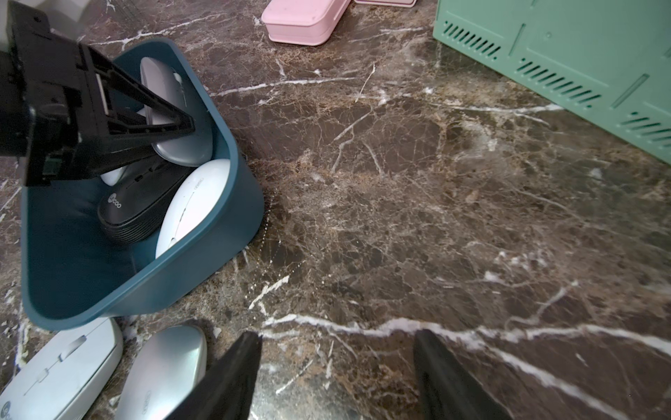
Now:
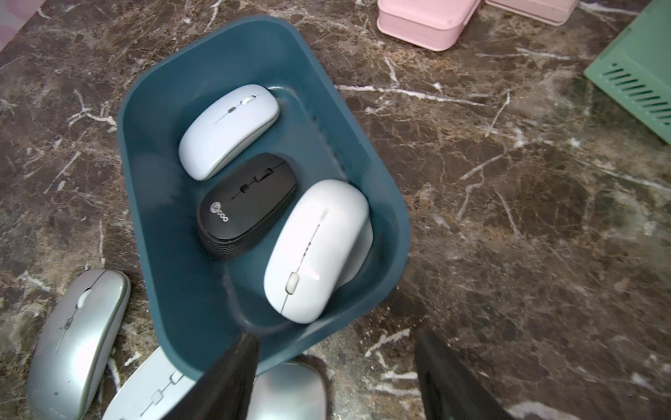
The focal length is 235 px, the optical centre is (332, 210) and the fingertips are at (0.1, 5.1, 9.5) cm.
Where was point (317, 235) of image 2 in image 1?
[191, 200]
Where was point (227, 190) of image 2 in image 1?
[124, 183]
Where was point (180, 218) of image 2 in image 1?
[89, 225]
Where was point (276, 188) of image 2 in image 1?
[169, 176]
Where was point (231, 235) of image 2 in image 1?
[125, 219]
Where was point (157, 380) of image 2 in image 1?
[47, 361]
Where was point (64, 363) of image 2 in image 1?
out of view
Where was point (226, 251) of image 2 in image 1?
[124, 234]
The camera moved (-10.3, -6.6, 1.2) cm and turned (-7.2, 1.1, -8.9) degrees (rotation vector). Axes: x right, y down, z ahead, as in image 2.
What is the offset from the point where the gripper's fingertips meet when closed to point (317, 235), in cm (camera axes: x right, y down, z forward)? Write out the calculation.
In image 1: (191, 200)
Lens distortion: small
Without the rotation = (191, 200) rotated by (7.2, -1.1, 8.9) degrees = (188, 147)
Shift in x = 188 - 317 = -129 px
Pixels from centre = 188 - 332 = -144 px
Depth = (focal length * move right - pixels from centre * move ahead) / shift = (235 * (-10.3) - (-144) * 1.2) / (-129) = (-2420.5 - (-172.8)) / (-129) = -2247.7 / (-129) = 17.4 cm
Right of the camera ≈ -1.1 cm
Down from the camera ≈ 1.7 cm
Offset = (right, down, depth) - fingertips = (-1.1, 1.7, 17.4) - (0.1, 5.1, 9.5) = (-1.2, -3.4, 7.9) cm
Is that point where the fingertips would close? no
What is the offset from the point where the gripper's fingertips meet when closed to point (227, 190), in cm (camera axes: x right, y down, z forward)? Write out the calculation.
In image 1: (124, 183)
Lens distortion: small
Without the rotation = (124, 183) rotated by (7.2, -1.1, 8.9) degrees = (118, 118)
Shift in x = 118 - 227 = -109 px
Pixels from centre = 118 - 332 = -214 px
Depth = (focal length * move right - pixels from centre * move ahead) / shift = (235 * (-10.3) - (-214) * 1.2) / (-109) = (-2420.5 - (-256.8)) / (-109) = -2163.7 / (-109) = 19.9 cm
Right of the camera = (x - centre x) * depth / focal length = (227 - 332) * 19.9 / 235 = -8.9 cm
Down from the camera = (y - centre y) * depth / focal length = (190 - 210) * 19.9 / 235 = -1.7 cm
Offset = (right, down, depth) - fingertips = (-8.9, -1.7, 19.9) - (0.1, 5.1, 9.5) = (-9.0, -6.8, 10.4) cm
Is that point where the fingertips would close? no
